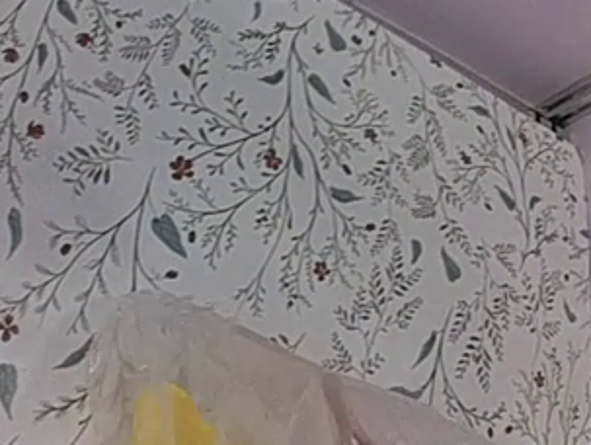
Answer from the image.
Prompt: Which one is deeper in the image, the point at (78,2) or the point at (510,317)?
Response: point at (510,317)

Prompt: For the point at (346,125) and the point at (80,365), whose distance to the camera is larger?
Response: point at (346,125)

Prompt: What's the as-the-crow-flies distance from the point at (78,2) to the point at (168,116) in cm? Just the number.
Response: 10.9

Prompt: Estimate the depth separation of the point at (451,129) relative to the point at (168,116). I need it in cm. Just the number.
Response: 16.0

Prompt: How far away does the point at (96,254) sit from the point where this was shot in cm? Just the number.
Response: 40.5

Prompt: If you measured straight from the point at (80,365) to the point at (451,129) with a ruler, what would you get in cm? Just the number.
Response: 41.1

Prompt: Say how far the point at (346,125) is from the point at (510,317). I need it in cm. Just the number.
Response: 23.0

